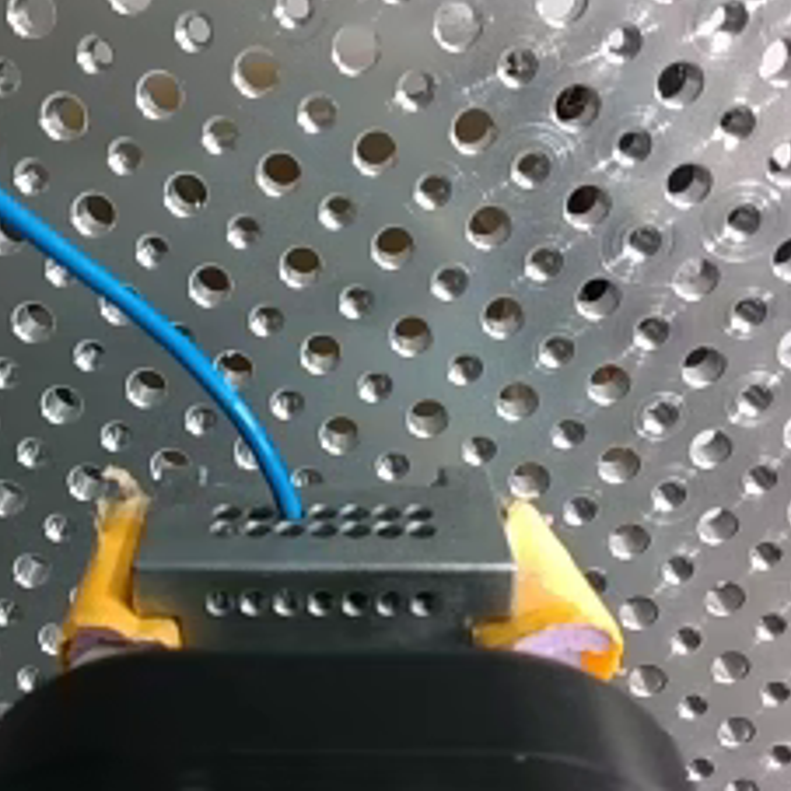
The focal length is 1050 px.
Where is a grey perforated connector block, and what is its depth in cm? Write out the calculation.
Pixel: (379, 572)
Edges: (138, 563), (509, 558)
Span in the image = sqrt((509 - 138)^2 + (563 - 558)^2) = 371 px
Real span ≈ 4.2 cm
Depth = focal length * real span / span in the image = 1050 * 4.2 / 371 = 11.9 cm
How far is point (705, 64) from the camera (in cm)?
20.6
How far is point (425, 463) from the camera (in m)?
0.240
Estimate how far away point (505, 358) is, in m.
0.230
